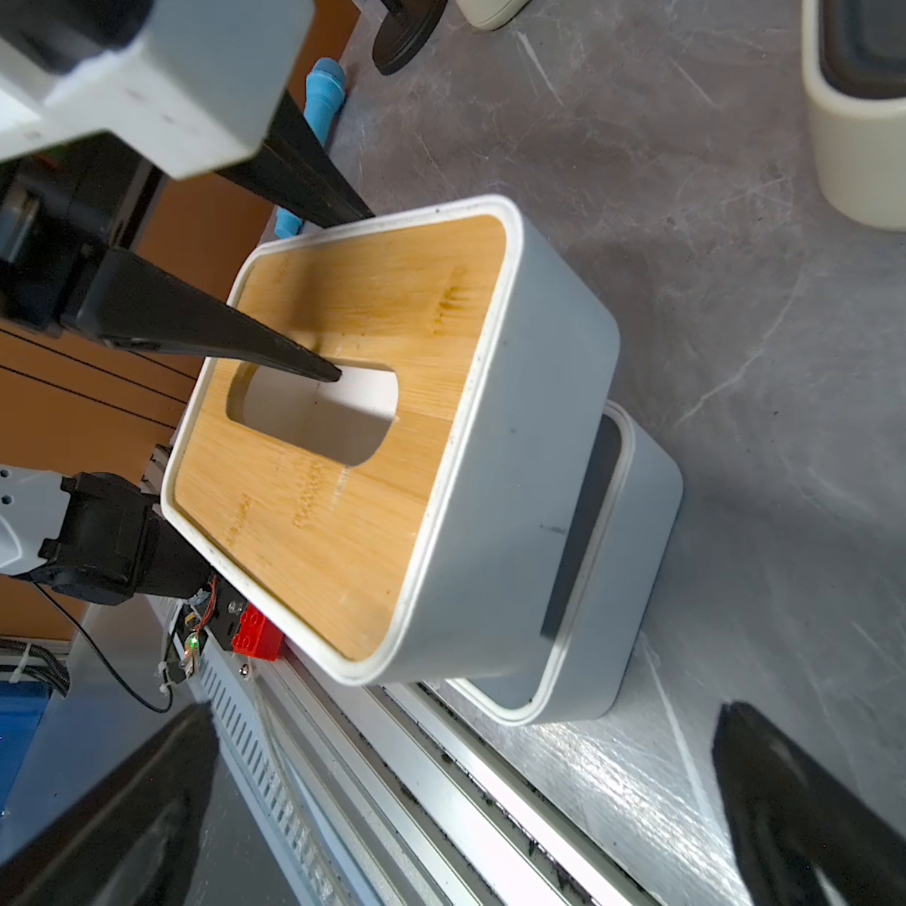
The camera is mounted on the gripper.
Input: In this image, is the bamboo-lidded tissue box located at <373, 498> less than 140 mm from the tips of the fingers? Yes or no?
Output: Yes.
